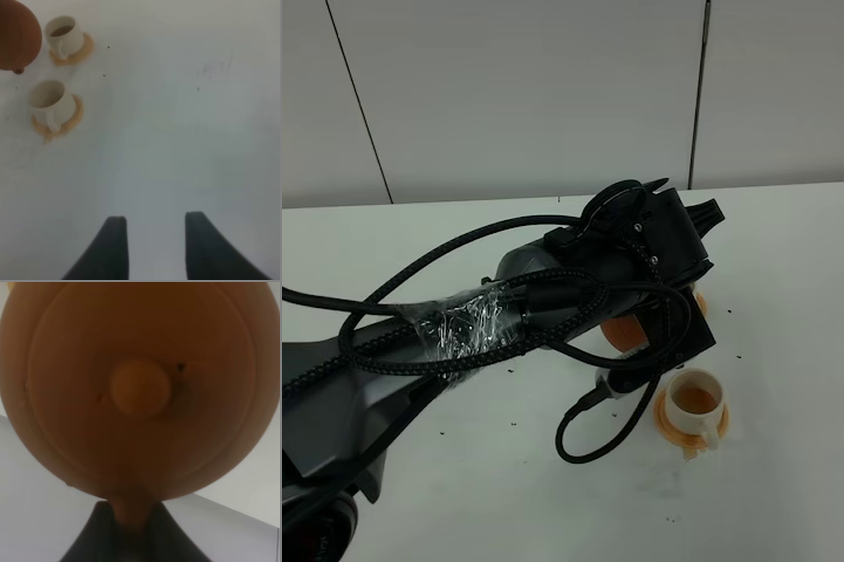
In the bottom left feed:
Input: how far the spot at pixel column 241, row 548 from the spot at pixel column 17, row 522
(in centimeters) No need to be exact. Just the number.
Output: 27
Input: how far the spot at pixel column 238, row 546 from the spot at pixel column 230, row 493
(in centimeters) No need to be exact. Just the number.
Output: 7
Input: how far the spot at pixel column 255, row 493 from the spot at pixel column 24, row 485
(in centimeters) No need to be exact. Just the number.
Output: 27
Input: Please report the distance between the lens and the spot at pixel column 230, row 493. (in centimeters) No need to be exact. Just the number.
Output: 42
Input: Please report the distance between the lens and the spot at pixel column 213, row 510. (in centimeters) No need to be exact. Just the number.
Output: 45
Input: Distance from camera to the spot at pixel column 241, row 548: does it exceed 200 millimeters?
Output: Yep.
